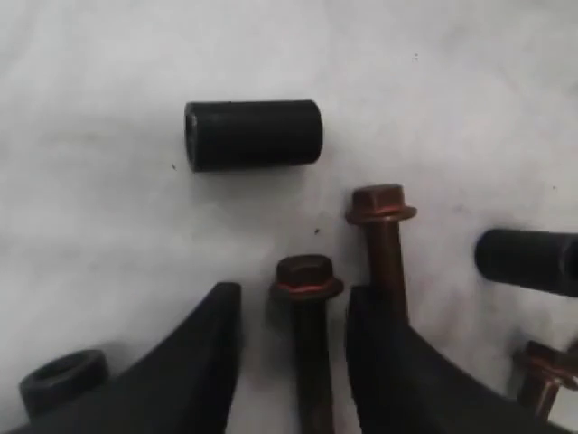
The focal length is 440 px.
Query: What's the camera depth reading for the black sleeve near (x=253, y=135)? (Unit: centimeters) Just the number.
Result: 10.4
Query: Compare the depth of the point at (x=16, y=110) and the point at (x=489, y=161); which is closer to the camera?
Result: point at (x=16, y=110)
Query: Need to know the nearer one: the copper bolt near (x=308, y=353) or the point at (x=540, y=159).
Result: copper bolt near (x=308, y=353)
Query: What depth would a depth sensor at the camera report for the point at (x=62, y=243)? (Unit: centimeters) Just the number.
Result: 10.5
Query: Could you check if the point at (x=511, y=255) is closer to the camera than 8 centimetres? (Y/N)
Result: N
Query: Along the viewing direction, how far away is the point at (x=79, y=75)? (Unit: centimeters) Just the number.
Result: 10.7
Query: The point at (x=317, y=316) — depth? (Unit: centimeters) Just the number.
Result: 11.2
